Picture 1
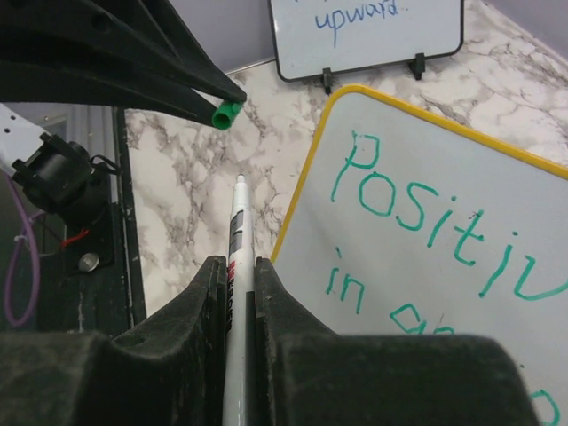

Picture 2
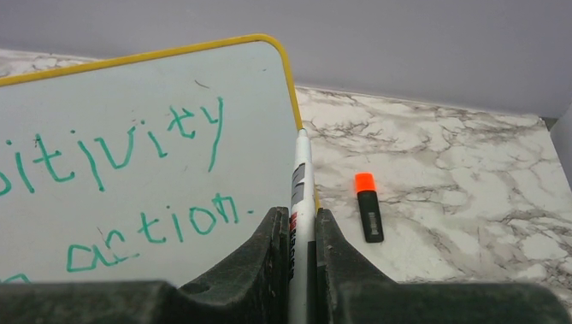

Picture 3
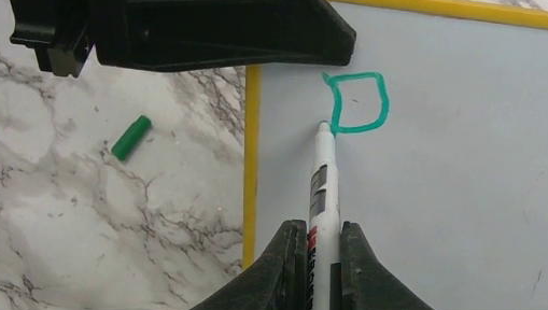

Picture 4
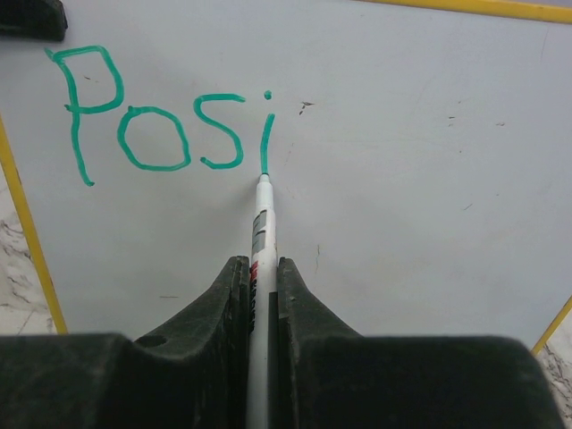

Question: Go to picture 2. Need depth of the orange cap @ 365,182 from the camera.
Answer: It's 51.1 cm away.

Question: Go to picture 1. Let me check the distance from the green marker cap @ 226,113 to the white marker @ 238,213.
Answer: Looks like 6.7 cm.

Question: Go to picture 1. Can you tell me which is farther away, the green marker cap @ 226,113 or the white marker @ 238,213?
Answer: The green marker cap is the farther one.

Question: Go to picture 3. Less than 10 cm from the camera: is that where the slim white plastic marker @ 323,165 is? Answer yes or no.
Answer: no

